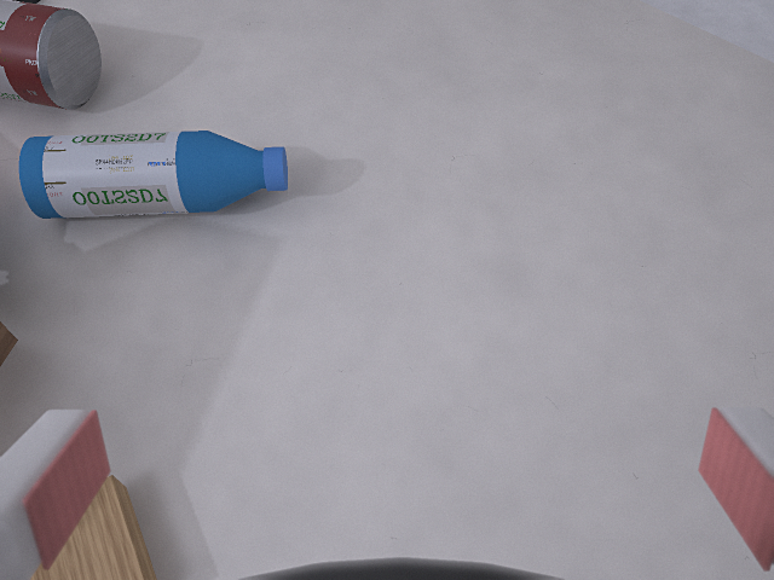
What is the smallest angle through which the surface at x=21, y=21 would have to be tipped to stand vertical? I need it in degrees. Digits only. 78
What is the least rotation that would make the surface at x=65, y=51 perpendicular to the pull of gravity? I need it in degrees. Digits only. 90
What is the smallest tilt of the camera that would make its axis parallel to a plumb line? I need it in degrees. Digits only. 34
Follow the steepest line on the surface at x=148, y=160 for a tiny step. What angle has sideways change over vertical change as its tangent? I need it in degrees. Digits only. 64
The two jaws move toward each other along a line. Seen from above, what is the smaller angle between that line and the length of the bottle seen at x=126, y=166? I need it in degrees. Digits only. 4
